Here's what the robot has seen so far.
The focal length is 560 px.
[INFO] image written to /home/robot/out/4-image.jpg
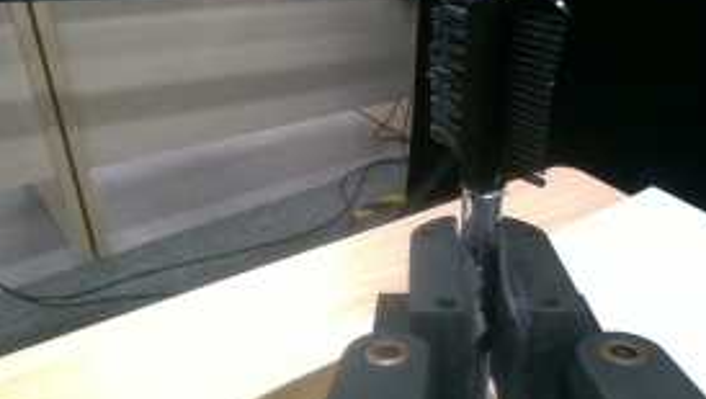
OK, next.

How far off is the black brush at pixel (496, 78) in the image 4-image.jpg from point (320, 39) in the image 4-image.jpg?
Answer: ~1.53 metres
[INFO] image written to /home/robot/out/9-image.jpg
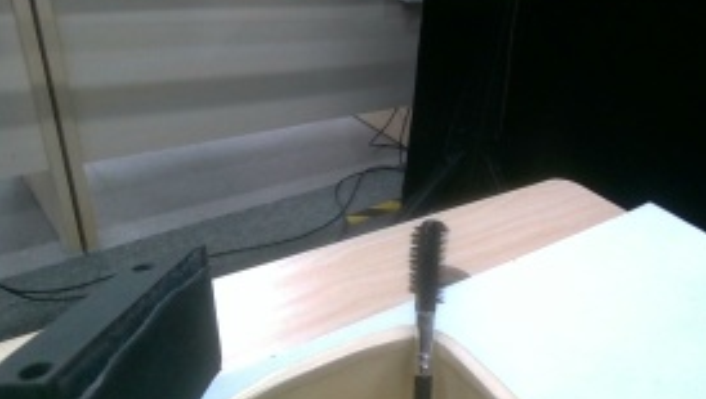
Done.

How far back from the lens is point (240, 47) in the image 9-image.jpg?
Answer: Depth: 1.43 metres.
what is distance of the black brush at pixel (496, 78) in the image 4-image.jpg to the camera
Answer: Approximately 0.09 metres.
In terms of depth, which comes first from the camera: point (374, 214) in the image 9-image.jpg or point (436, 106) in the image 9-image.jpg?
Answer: The closer one is point (436, 106) in the image 9-image.jpg.
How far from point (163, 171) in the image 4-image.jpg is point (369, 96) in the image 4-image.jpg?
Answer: Roughly 0.64 metres in a straight line.
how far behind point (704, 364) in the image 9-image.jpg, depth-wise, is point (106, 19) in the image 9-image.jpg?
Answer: 0.90 metres behind.
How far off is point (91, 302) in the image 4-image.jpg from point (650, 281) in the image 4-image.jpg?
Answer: Approximately 1.27 metres.
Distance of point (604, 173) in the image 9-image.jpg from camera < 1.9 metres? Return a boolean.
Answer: true
